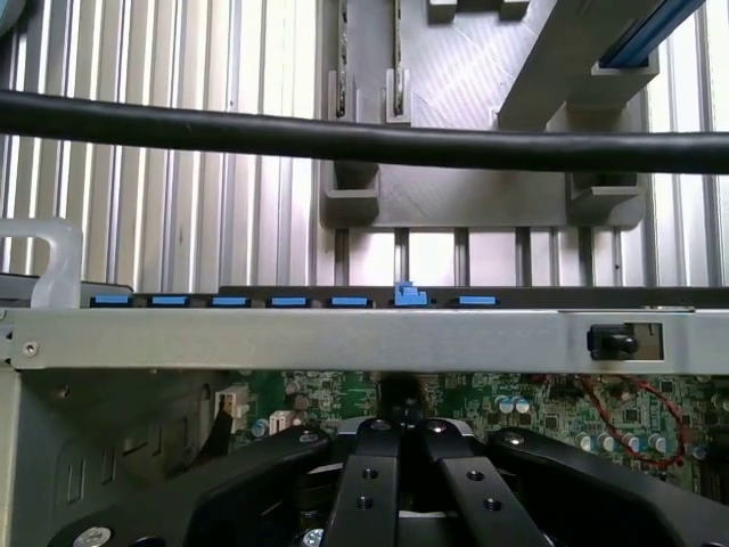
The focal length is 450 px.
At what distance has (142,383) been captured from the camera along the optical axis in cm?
19.6

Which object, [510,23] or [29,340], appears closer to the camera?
[29,340]

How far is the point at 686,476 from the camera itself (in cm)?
25.3

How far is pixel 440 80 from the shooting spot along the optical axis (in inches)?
11.71

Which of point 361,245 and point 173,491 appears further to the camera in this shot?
point 361,245

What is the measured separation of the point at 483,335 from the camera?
0.119 metres

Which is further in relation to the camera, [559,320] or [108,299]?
[108,299]

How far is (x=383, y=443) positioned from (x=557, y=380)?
0.188 metres

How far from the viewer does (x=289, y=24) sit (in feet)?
1.027

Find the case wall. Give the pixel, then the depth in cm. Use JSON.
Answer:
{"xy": [341, 341], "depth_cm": 12.1}

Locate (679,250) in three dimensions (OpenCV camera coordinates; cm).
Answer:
(20.3, -1.8, 28.5)

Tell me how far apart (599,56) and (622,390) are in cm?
18.1

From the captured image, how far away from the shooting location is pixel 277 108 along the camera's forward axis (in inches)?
12.13

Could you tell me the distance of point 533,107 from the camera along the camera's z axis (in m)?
0.264

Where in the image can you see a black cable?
(365, 144)

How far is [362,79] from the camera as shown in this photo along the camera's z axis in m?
0.299

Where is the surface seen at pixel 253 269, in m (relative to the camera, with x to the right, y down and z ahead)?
(-0.074, -0.006, 0.300)

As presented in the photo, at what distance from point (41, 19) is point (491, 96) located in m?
0.330

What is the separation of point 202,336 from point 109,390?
77mm
